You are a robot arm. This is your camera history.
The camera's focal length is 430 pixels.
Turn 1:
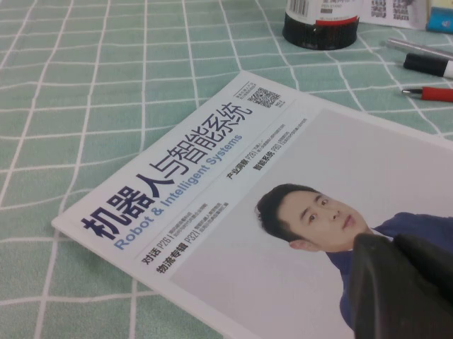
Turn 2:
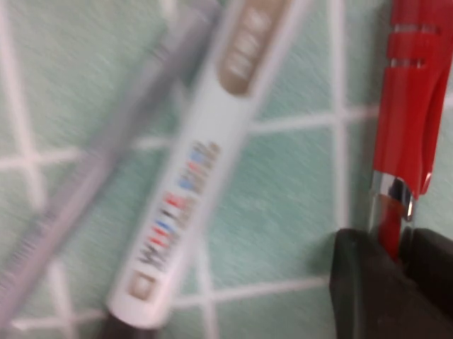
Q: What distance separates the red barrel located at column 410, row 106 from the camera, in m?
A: It's about 0.102 metres away.
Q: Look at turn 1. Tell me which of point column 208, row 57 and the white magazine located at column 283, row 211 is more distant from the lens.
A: That would be point column 208, row 57.
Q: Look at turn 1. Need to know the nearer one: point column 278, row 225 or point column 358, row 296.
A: That would be point column 358, row 296.
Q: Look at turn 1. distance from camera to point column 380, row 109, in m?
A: The depth is 0.357 metres.
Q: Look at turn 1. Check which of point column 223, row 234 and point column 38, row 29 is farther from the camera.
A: That's point column 38, row 29.
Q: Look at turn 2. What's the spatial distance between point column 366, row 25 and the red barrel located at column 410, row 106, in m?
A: Roughly 0.022 metres in a straight line.
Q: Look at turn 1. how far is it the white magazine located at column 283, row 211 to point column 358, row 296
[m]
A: 0.160 metres or so.
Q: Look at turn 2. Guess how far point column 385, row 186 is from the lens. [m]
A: Roughly 0.108 metres from the viewpoint.
